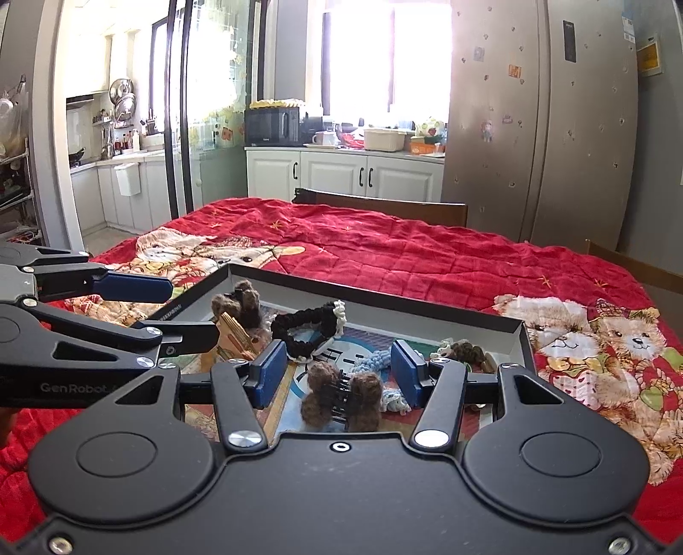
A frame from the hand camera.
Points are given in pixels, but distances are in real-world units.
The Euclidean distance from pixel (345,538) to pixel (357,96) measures 2.41 metres.
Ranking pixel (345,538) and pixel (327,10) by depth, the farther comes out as pixel (327,10).
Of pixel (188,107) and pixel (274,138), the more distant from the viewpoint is pixel (274,138).
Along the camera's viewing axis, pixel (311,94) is 2.10 metres out.
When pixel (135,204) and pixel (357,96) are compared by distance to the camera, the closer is pixel (357,96).
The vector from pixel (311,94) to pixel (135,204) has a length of 1.88 metres.
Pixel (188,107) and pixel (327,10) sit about 1.31 metres from each other.
